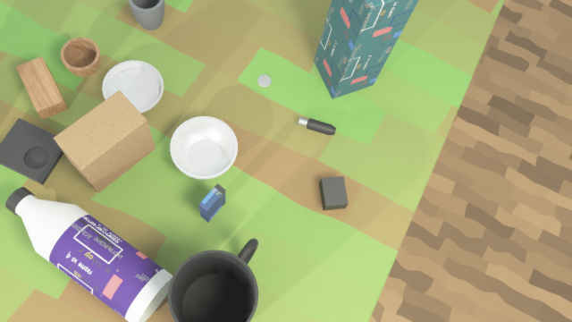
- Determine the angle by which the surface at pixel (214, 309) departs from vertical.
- 90°.
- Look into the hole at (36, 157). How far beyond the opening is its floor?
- 0.006 metres.
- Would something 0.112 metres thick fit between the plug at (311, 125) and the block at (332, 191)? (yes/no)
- No.
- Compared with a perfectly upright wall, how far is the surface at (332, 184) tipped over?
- 90°.
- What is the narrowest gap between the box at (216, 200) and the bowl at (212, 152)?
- 0.016 metres.
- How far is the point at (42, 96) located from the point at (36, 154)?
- 0.073 metres.
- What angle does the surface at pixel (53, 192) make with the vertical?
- 90°.
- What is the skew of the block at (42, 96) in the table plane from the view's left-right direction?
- 60°.
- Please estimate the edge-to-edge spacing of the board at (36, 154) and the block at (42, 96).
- 0.013 metres.
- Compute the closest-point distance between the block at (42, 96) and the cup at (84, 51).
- 0.020 metres.
